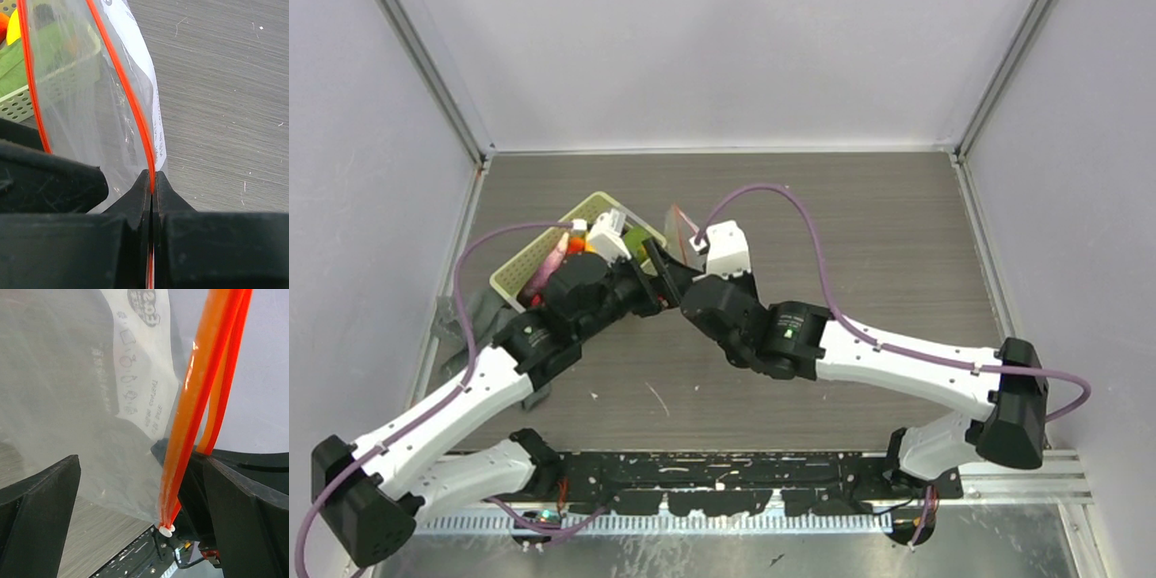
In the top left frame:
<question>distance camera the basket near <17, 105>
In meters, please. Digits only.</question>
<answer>0.342</answer>
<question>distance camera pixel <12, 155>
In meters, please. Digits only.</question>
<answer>0.073</answer>
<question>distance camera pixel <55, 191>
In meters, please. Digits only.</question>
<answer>0.082</answer>
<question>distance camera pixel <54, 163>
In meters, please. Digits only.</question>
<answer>0.081</answer>
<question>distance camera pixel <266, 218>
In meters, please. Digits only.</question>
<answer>0.033</answer>
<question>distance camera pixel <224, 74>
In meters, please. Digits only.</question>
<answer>0.435</answer>
